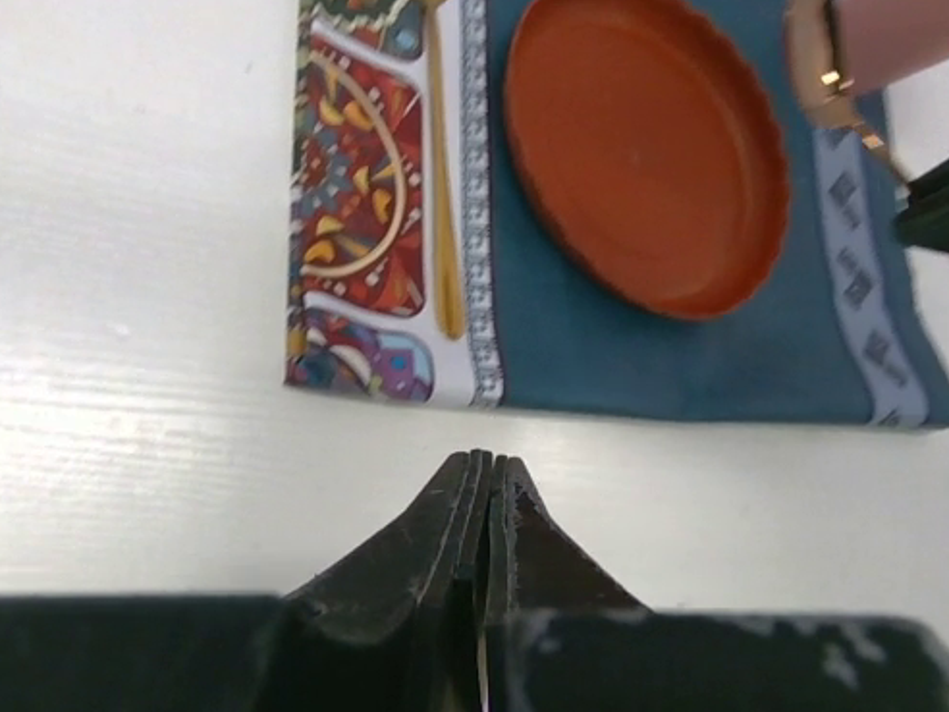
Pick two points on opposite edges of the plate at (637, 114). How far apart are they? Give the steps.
True size ≈ 17.3 cm
Opposite edges: (522, 19), (770, 267)
Size in the image = sqrt((770 - 522)^2 + (267 - 19)^2) = 351 px
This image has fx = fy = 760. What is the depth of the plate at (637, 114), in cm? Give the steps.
Distance = focal length * true size / size in the image = 760 * 17.3 / 351 = 37.5 cm
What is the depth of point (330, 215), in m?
0.278
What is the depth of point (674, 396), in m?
0.350
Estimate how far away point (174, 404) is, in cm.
24.7
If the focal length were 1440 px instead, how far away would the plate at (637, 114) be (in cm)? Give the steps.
Distance = focal length * true size / size in the image = 1440 * 17.3 / 351 = 71.0 cm
